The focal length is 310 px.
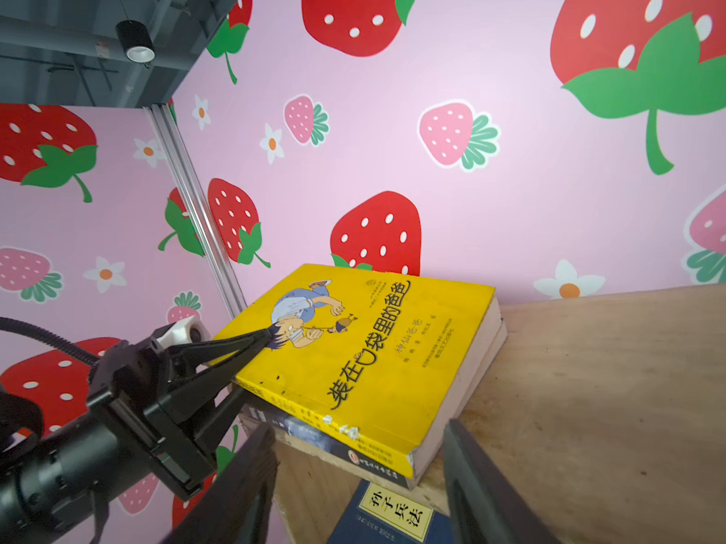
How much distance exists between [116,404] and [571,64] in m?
0.430

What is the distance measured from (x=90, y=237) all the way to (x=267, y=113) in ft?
1.290

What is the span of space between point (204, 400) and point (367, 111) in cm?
37.1

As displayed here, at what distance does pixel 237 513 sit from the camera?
67 mm

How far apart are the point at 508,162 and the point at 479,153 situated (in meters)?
0.033

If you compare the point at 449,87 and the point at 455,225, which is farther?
the point at 455,225

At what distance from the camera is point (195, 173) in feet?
2.270

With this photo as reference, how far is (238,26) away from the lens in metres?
0.501

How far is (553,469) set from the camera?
130 millimetres

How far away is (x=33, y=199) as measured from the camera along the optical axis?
50.9cm

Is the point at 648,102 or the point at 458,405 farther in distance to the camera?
the point at 648,102

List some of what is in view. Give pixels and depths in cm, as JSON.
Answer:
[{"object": "yellow cartoon-cover book", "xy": [354, 359], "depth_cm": 20.6}, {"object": "black book", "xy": [306, 434], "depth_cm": 19.7}]

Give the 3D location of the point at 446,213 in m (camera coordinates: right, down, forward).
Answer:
(0.106, -0.071, 0.391)

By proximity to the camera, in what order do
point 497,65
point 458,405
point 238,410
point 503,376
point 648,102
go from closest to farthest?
1. point 458,405
2. point 503,376
3. point 238,410
4. point 648,102
5. point 497,65

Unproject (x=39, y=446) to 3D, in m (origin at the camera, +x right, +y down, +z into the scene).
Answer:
(-0.200, 0.101, 0.188)

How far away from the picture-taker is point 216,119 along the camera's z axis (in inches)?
23.64

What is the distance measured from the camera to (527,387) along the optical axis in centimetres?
18.3

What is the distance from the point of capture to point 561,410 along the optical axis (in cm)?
15.8
